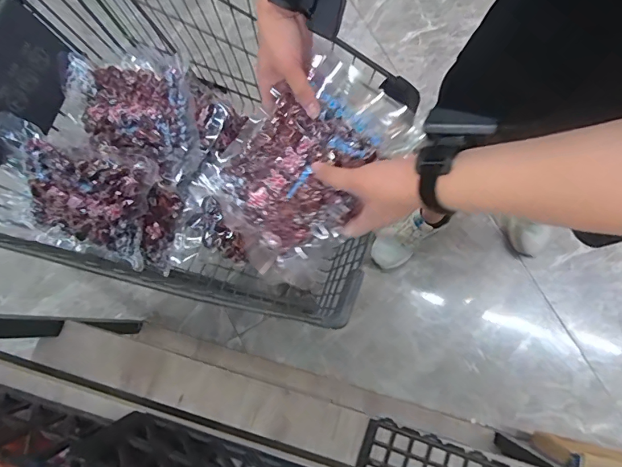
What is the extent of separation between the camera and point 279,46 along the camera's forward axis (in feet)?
1.61

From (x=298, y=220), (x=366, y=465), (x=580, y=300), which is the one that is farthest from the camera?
(x=580, y=300)

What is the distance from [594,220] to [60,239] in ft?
2.38

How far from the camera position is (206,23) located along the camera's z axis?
0.69 m

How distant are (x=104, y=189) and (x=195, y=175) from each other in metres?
0.16

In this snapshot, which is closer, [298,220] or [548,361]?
[298,220]

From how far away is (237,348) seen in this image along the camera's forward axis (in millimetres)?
1181

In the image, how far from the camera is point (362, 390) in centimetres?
112.2

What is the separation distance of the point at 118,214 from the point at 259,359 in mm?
602

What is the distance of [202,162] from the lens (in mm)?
766

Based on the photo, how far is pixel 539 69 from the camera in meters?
0.46

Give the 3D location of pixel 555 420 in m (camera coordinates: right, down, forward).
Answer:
(0.662, 0.506, 1.162)

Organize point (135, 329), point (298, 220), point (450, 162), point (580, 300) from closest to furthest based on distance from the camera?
point (450, 162) → point (298, 220) → point (135, 329) → point (580, 300)

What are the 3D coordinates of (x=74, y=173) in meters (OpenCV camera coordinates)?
(-0.344, -0.086, 0.634)

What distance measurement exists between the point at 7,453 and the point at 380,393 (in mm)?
964

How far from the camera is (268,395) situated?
763mm

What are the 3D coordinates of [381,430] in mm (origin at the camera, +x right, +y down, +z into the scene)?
(121, 336, 739)

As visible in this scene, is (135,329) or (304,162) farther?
(135,329)

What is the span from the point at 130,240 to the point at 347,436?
487 millimetres

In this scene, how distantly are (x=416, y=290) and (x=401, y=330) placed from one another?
0.391ft

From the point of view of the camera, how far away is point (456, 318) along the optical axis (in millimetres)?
1218

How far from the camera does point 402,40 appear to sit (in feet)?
4.54

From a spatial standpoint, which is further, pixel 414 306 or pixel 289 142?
pixel 414 306
